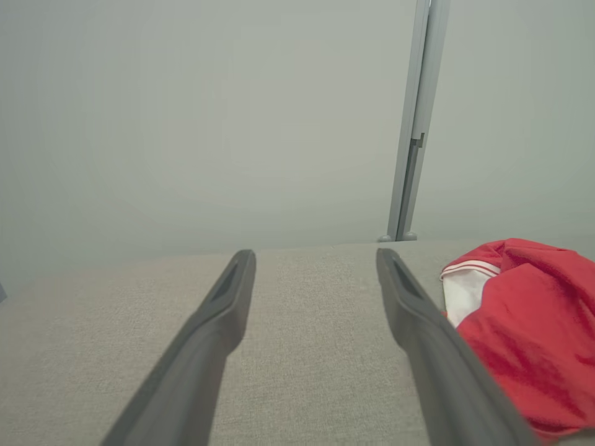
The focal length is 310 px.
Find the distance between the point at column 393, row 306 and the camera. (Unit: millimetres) 85 millimetres
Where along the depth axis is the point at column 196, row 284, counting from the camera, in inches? 15.1 inches
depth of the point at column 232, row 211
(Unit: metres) 0.707 metres
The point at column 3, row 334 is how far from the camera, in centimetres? 32.2 centimetres
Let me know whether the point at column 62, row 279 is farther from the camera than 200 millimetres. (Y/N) Y
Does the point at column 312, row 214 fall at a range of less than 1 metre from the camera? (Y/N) Y
